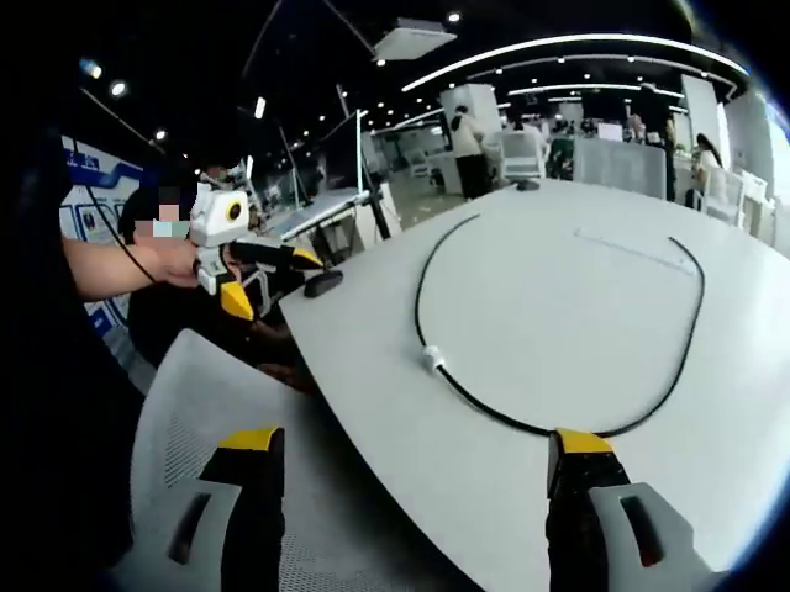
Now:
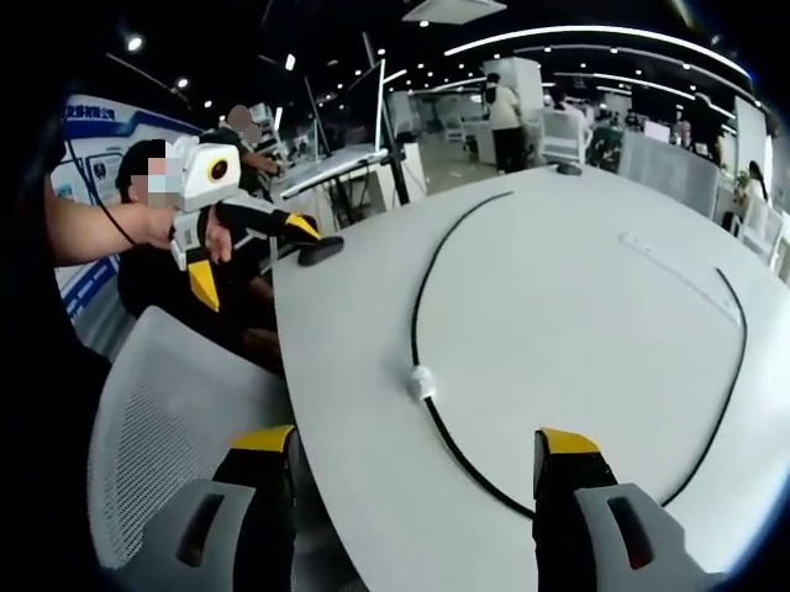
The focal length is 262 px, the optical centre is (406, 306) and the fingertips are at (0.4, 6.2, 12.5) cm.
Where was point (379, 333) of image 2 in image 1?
[389, 333]
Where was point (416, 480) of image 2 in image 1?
[443, 429]
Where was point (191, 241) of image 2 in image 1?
[219, 268]
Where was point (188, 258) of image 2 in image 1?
[218, 281]
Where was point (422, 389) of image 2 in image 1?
[433, 360]
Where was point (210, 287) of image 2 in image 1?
[243, 301]
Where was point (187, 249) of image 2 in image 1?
[216, 275]
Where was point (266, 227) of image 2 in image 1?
[275, 260]
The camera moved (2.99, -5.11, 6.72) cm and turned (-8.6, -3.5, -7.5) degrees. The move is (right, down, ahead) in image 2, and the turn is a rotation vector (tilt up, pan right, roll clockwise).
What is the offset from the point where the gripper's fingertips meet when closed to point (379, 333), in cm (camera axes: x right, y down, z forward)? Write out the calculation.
Match in image 1: (389, 333)
Lens distortion: small
Without the rotation = (389, 333) rotated by (8.6, 3.5, 7.5) degrees = (404, 292)
Parallax in y = 292 − 333 = -41 px
Pixels from centre = 292 − 306 = -14 px
Depth = (focal length × move down − pixels from centre × move ahead) / parallax = (262 × (-5.11) − (-14) × 6.72) / (-41) = (-1338.82 − (-94.08)) / (-41) = -1244.74 / (-41) = 30.4 cm
Right of the camera = (x − centre x) × depth / focal length = (379 − 406) × 30.4 / 262 = -3.1 cm
Down from the camera = (y − centre y) × depth / focal length = (333 − 306) × 30.4 / 262 = 3.1 cm
Offset = (right, down, depth) − fingertips = (-3.1, 3.1, 30.4) − (0.4, 6.2, 12.5) = (-3.5, -3.1, 17.9) cm
Is that point where the fingertips would close? no
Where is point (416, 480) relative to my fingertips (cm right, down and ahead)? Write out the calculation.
Match in image 1: (443, 429)
Lens distortion: too large to triangulate
Depth by eye ≈ 17.4 cm
Right of the camera ≈ 0.8 cm
Down from the camera ≈ 13.8 cm
Offset = (right, down, depth) − fingertips = (0.8, 13.8, 17.4) − (0.4, 6.2, 12.5) = (0.4, 7.6, 4.9) cm
Is that point where the fingertips would close? no
